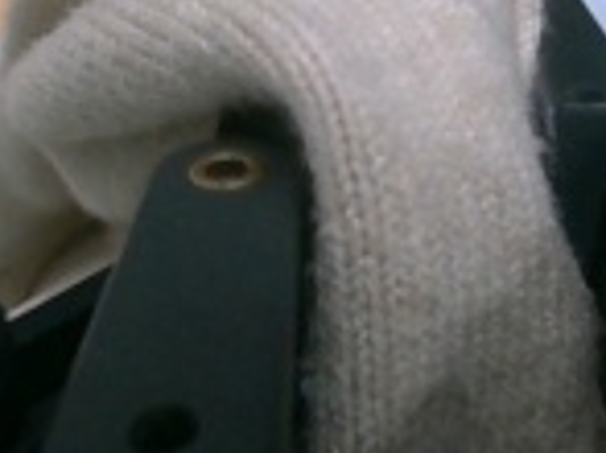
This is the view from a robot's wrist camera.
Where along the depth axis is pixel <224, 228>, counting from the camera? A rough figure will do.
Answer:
Approximately 8 centimetres
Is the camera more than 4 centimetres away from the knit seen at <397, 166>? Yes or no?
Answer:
Yes
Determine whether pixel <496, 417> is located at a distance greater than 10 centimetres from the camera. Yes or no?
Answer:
No
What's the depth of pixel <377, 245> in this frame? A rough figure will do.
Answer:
Approximately 8 centimetres
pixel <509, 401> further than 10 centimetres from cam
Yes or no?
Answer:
No
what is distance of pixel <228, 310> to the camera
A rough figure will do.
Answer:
Approximately 7 centimetres
